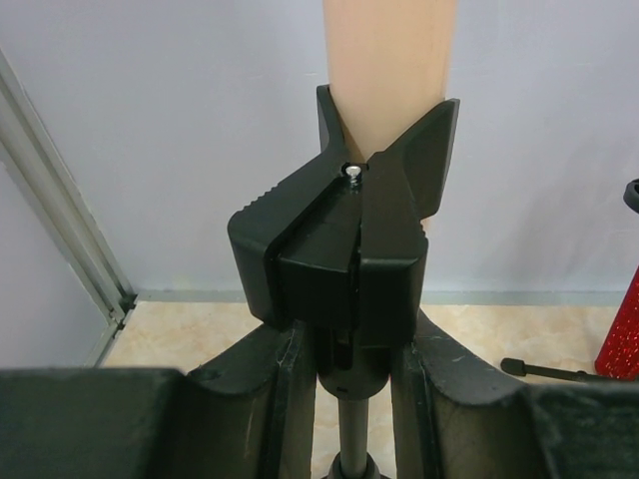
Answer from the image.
Input: What's the camera's distance to the black clip seen at [341, 239]?
Output: Close to 8.8 cm.
Input: Relative to the camera, is the spot at [461, 130] farther off than the spot at [436, 353]? Return a boolean.
Output: true
Input: Is it the spot at [284, 33] or the spot at [124, 378] that's closer to the camera?
Output: Looks like the spot at [124, 378].
Input: Distance of the spot at [428, 74] from the lens?
Output: It's about 10.8 cm away.
Input: Given the spot at [568, 335] and the spot at [302, 423], return the one farther from the camera.
Output: I'd go with the spot at [568, 335].
Input: Find the real distance, not the image one, between the spot at [302, 423] and the black clip seen at [341, 239].
Output: Around 4.0 cm.
